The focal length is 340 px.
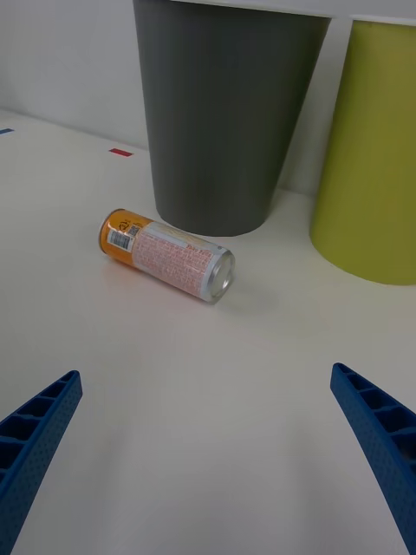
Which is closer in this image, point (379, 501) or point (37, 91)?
point (379, 501)

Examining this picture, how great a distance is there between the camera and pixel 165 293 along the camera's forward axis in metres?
0.337

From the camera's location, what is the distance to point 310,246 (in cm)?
42.7

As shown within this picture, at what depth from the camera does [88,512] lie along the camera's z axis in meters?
0.191

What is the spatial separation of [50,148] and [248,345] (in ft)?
1.745

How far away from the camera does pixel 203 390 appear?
0.258m

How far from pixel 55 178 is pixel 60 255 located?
207 mm

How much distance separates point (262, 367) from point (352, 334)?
0.327 ft

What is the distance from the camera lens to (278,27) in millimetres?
275

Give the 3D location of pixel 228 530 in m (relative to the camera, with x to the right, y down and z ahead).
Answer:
(0.012, 0.143, 0.190)

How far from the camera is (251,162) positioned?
36.6 cm

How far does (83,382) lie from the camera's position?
0.254 meters

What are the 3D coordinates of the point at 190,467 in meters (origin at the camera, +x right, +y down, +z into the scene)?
(-0.010, 0.120, 0.214)

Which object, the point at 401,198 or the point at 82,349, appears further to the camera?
the point at 401,198

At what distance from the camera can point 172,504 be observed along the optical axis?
0.198 meters

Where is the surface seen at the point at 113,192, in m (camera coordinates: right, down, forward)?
(-0.137, -0.126, 0.497)

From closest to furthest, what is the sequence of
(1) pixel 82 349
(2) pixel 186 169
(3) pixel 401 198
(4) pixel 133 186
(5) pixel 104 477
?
1. (5) pixel 104 477
2. (1) pixel 82 349
3. (3) pixel 401 198
4. (2) pixel 186 169
5. (4) pixel 133 186

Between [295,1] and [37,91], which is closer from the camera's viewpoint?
[295,1]

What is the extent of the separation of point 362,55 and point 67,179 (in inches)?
16.43

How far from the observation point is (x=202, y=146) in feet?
1.140

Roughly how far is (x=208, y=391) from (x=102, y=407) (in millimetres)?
77

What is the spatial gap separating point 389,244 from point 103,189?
0.384m

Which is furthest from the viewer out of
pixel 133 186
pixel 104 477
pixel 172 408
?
pixel 133 186
